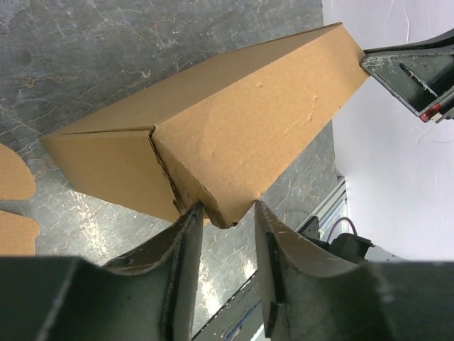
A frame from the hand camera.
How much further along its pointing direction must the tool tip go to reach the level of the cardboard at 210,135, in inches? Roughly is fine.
1
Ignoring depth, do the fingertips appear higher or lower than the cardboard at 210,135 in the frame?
lower
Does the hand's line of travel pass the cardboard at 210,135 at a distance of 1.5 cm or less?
no
